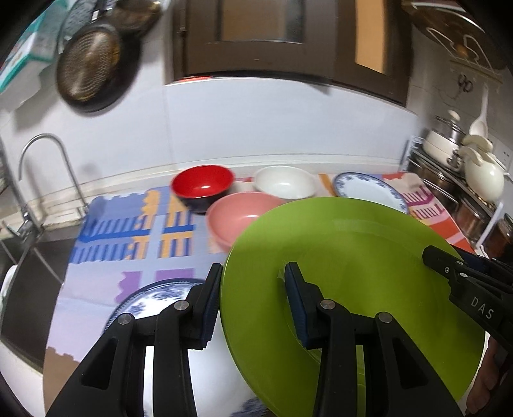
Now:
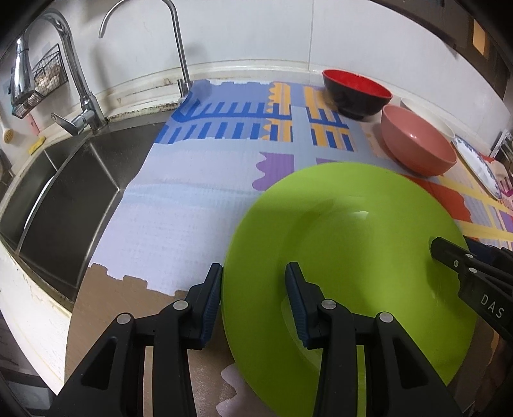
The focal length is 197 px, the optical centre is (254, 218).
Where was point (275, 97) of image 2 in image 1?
[147, 207]
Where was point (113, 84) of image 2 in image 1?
[43, 194]
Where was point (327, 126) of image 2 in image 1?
[175, 234]
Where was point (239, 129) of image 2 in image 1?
[114, 250]
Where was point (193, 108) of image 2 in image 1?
[93, 227]
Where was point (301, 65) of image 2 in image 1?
[169, 167]
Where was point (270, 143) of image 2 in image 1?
[130, 262]
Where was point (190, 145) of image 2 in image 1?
[87, 267]
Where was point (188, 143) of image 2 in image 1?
[86, 265]
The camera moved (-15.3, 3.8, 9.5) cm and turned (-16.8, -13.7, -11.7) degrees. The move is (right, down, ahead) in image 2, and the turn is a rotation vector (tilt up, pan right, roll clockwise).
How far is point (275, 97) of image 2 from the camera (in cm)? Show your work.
In image 1: (147, 207)
Lens distortion: too large to triangulate
Estimated depth ≈ 29.6 cm
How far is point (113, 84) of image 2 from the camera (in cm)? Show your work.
In image 1: (43, 194)
Lens distortion: too large to triangulate
Estimated depth ≈ 32.0 cm
